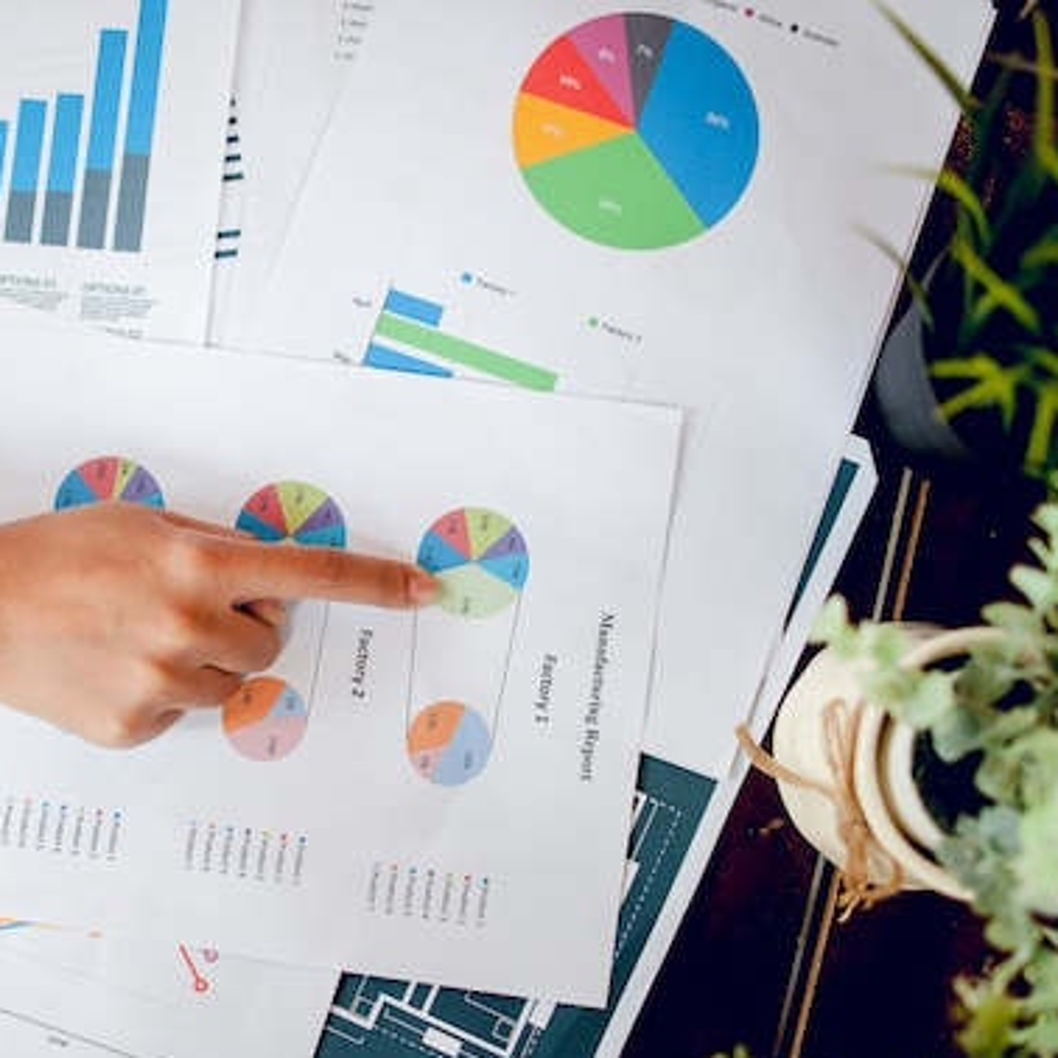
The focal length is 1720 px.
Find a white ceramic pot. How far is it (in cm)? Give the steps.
Position in the image: (863, 771)
Edges: (838, 653), (880, 891)
Apparent span = √((880 − 838)² + (891 − 653)²) = 242 px
Actual span ≈ 8.0 cm
Distance from the camera = focal length × actual span / apparent span = 1720 × 8.0 / 242 = 56.9 cm
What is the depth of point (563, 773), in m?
0.680
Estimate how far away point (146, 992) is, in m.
0.695
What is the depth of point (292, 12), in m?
0.710
